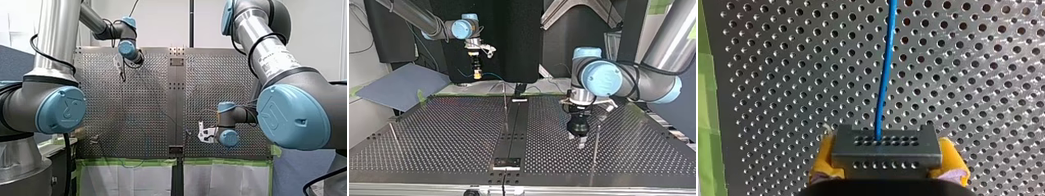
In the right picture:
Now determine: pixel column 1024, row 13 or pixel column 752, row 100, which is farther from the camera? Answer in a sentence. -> Pixel column 752, row 100, it's more distant.
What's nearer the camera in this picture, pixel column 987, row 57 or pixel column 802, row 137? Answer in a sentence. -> The nearer one is pixel column 987, row 57.
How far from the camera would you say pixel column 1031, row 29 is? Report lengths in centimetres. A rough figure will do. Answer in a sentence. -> The camera is 32 centimeters from pixel column 1031, row 29.
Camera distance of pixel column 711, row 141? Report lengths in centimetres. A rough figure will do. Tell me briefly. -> Somewhere near 44 centimeters.
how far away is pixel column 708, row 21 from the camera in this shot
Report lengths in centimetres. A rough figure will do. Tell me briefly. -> Approximately 37 centimeters.
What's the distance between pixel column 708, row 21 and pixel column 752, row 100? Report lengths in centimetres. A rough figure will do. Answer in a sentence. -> It's about 10 centimeters.
